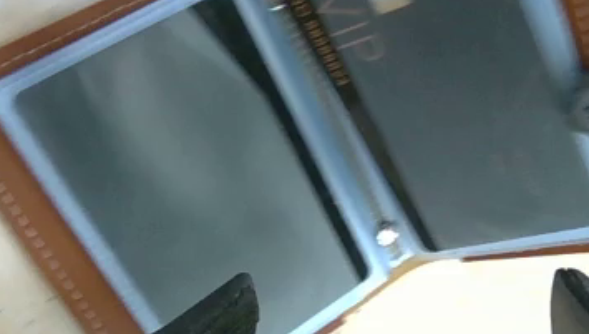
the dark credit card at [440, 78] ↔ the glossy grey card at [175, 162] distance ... 0.066 metres.
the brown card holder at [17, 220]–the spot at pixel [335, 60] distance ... 0.082 metres.
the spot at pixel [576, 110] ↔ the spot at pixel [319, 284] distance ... 0.086 metres.
